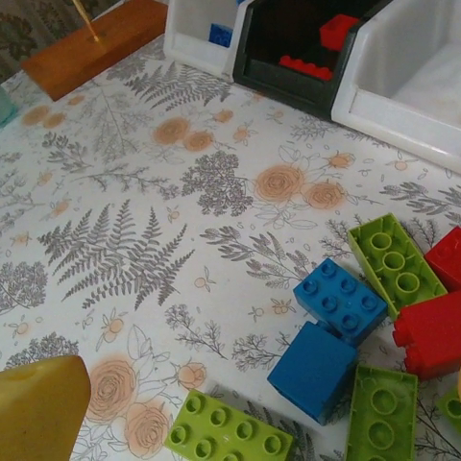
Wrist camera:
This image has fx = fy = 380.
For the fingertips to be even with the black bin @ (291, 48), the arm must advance 0.361m.
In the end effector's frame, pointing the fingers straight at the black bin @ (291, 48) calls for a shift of 0.024m right and 0.079m up.
